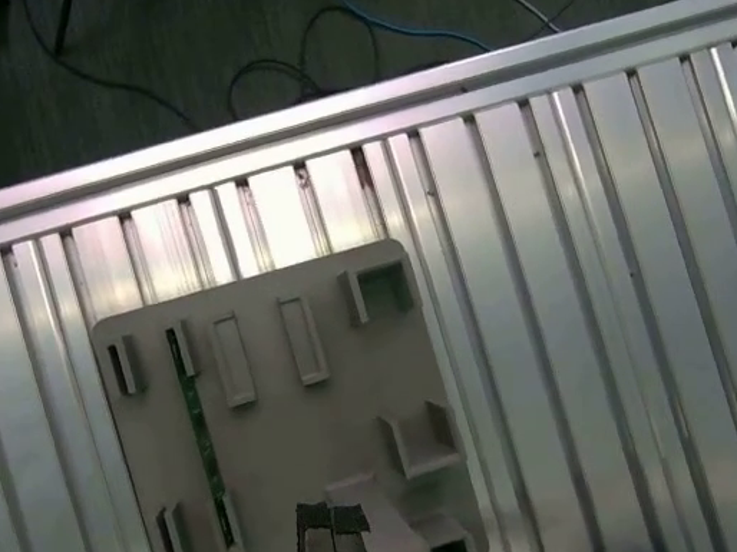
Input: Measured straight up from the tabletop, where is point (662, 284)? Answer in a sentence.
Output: Relative to the tabletop, the height of point (662, 284) is 0.000 meters.
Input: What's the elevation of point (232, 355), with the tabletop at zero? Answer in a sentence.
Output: Relative to the tabletop, the height of point (232, 355) is 0.016 meters.
